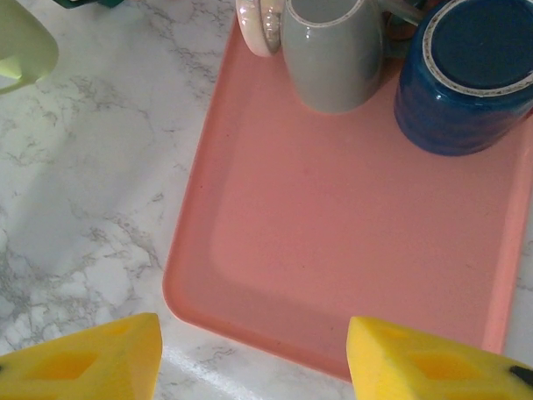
From the camera's view, the blue mug located at (465, 89) is not on which side of the handle located at (60, 0): left or right?
left
Would you disagree or agree that, from the camera's view, the blue mug located at (465, 89) is not on the gripper's right?
disagree
To bring the camera into contact with one of the handle located at (60, 0) or the blue mug located at (465, 89), which needs less travel?
the blue mug
Which direction, left or right, would a camera pan that heads toward the handle located at (60, 0)?
left
